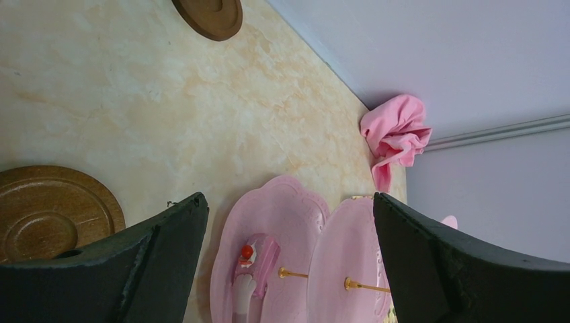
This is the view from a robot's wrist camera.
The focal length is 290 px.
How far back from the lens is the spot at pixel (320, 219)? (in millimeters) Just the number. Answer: 468
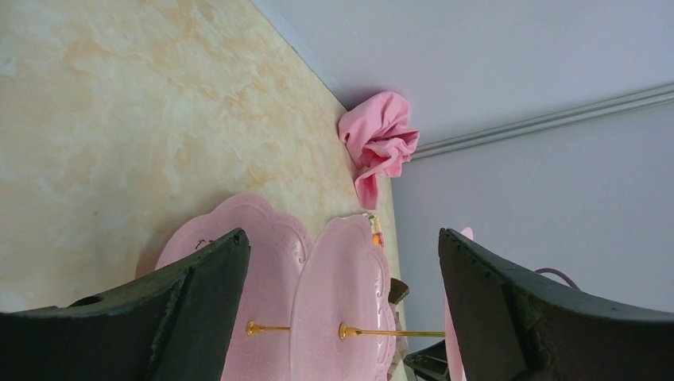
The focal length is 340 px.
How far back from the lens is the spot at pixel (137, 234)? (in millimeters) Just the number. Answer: 255
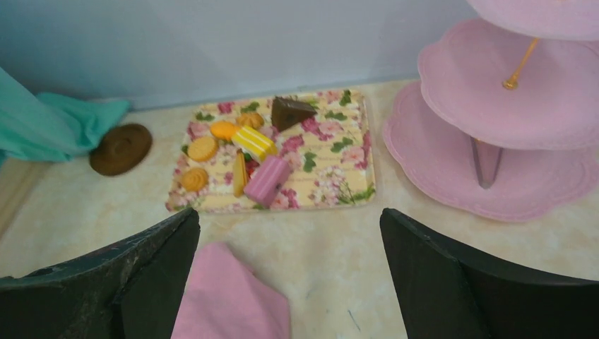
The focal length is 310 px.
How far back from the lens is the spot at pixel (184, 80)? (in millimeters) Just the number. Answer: 573
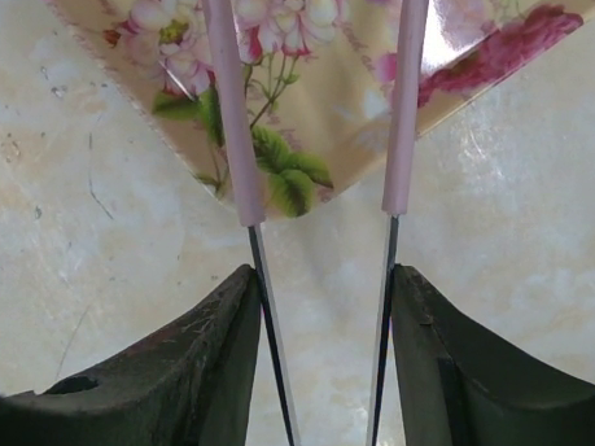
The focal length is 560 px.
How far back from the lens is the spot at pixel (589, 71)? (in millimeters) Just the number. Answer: 179
